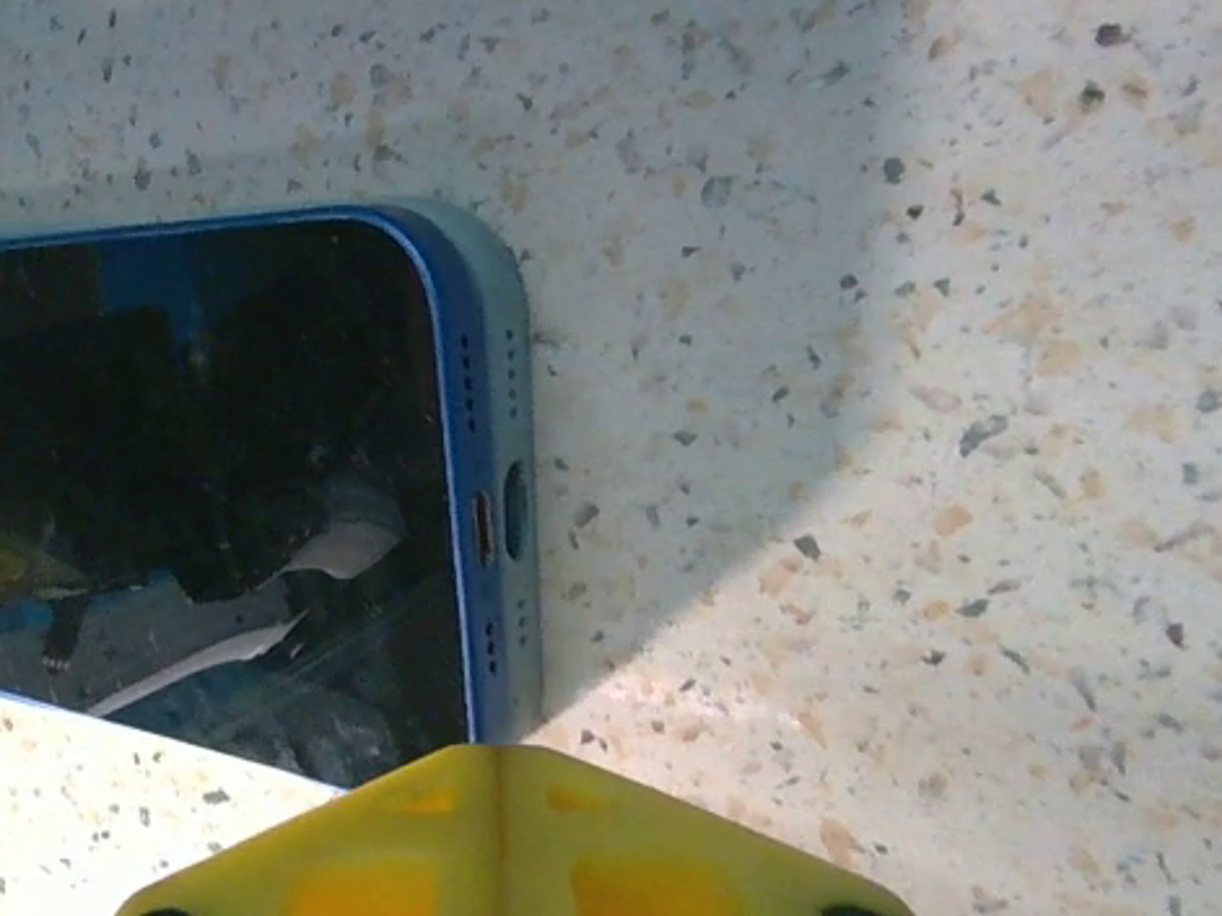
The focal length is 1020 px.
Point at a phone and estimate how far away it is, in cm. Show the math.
Location: (182, 478)
Edges: (132, 230), (180, 736)
Size in pixels = √((180 - 132)² + (736 - 230)²) = 508 px
Physical size ≈ 7.2 cm
Distance = focal length × physical size / size in pixels = 1020 × 7.2 / 508 = 14.5 cm
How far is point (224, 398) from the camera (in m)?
0.126
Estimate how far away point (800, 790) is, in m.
0.116
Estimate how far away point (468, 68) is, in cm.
12.1
